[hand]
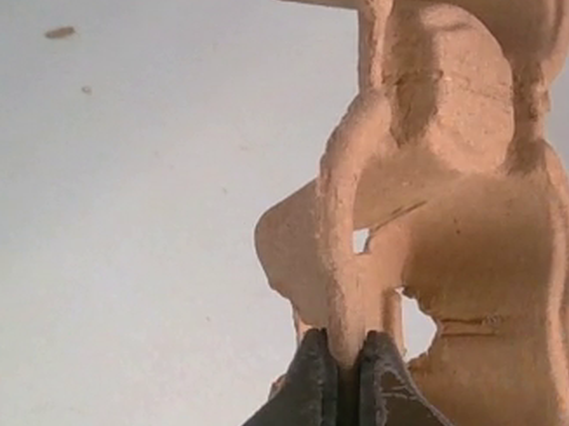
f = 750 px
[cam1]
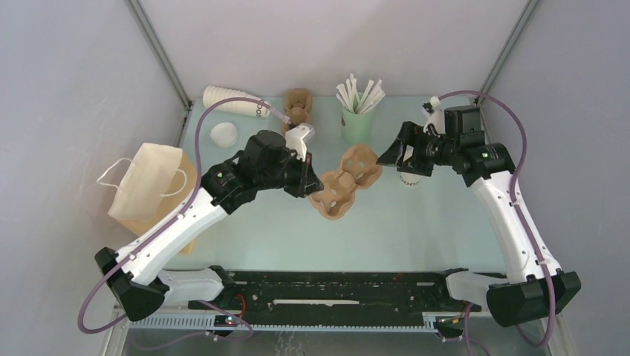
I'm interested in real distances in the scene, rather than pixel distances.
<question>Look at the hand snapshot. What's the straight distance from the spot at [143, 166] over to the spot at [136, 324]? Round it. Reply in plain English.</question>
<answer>Straight-line distance, the spot at [143, 166] to the spot at [136, 324]: 8 cm.</answer>
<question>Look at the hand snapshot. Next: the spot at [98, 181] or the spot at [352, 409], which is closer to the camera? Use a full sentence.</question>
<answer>In the comparison between the spot at [98, 181] and the spot at [352, 409], the closer to the camera is the spot at [352, 409].</answer>
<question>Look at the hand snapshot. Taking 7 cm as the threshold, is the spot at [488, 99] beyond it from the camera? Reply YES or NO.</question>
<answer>YES</answer>
